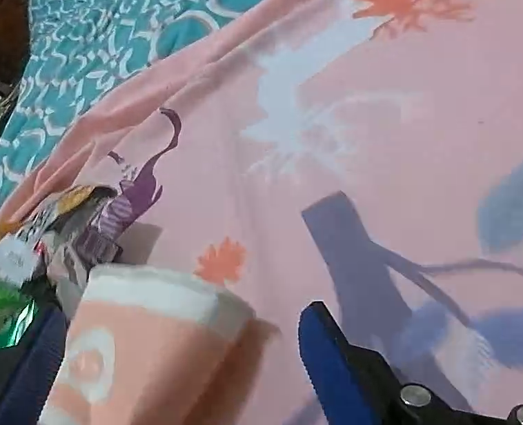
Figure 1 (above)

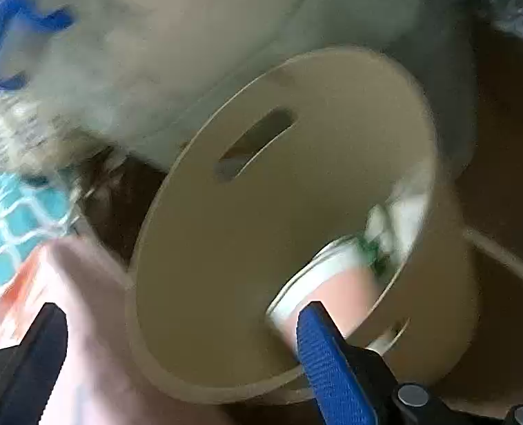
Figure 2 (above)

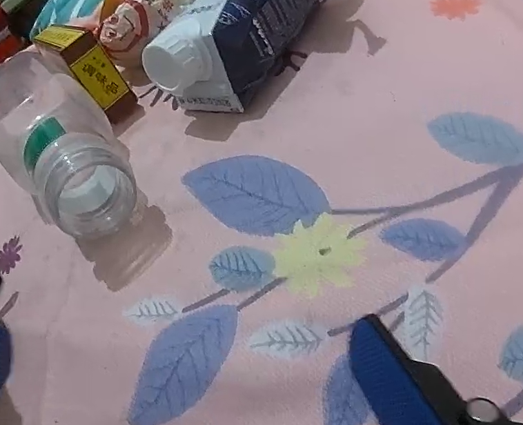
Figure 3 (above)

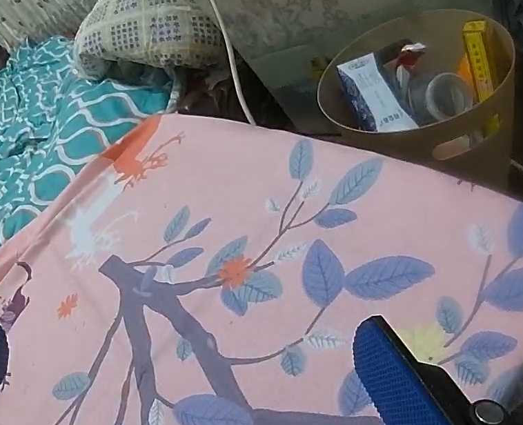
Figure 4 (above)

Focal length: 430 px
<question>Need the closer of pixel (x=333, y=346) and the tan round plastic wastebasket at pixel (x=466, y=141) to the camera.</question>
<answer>pixel (x=333, y=346)</answer>
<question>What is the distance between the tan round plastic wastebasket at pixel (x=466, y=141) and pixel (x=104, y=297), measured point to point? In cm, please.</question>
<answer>35.6</answer>
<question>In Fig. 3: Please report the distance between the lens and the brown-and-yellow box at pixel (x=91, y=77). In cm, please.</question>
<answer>23.0</answer>
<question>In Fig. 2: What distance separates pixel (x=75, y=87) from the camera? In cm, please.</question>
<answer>37.0</answer>
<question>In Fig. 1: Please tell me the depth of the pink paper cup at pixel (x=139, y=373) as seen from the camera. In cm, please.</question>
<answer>14.5</answer>
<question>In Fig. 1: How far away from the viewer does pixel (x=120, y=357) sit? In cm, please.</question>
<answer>15.3</answer>
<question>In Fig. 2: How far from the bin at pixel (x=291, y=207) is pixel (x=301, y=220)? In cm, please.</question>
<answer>1.5</answer>
